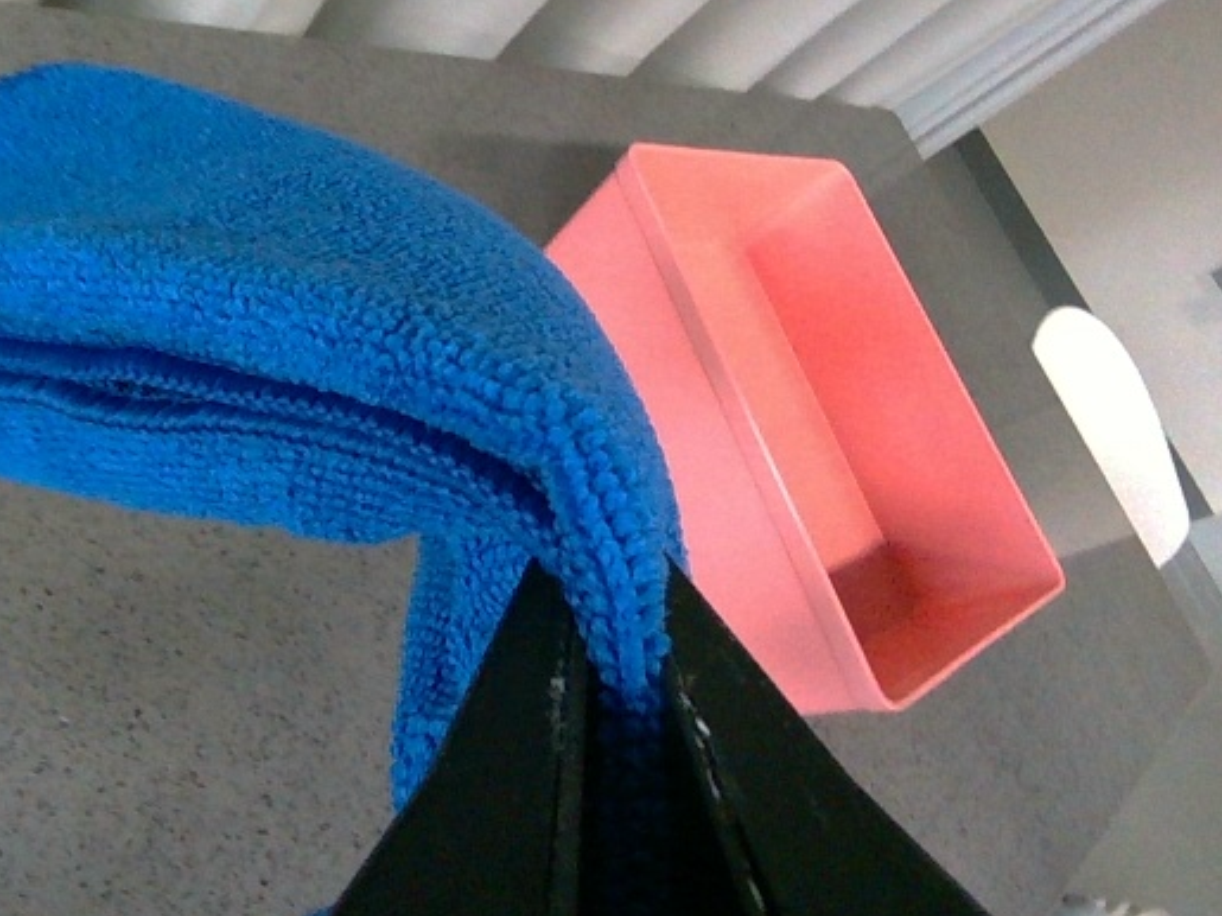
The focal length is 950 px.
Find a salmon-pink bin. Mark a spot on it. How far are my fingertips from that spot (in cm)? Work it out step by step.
Where the fingertips would meet: pixel (585, 571), depth ≈ 10.2 cm
Salmon-pink bin: pixel (864, 537), depth ≈ 68.4 cm
Ahead = object depth − fingertip depth = 68.4 − 10.2 = 58.2 cm
Right of the fingertips ≈ 25.4 cm
Down from the fingertips ≈ 9.8 cm
Total distance = √(ahead² + right² + down²) = √(58.2² + 25.4² + 9.8²) = 64.3 cm
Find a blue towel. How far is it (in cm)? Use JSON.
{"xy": [115, 285], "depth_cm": 11.2}
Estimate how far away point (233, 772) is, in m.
0.364
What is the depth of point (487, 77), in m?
0.674
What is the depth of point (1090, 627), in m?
0.846
